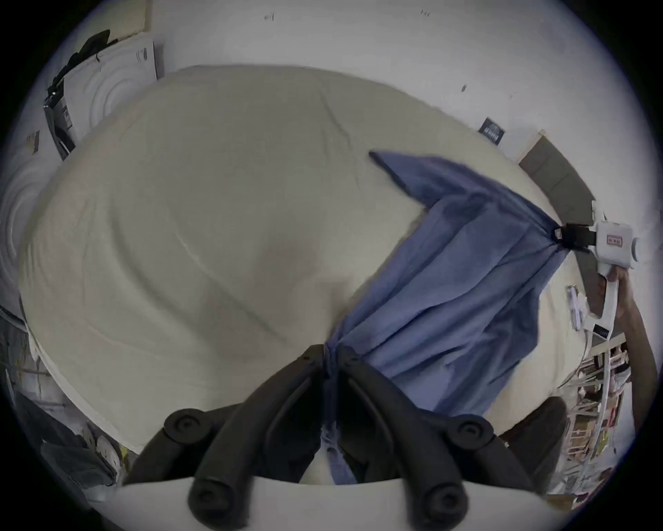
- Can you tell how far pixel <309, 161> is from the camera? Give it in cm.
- 19.3cm
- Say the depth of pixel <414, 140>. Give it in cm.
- 29.5cm
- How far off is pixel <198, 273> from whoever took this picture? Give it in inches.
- 4.9in
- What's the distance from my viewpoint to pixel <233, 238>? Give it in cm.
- 14.0cm
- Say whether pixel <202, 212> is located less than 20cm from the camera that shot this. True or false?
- True
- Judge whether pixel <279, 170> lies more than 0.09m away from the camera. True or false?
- True
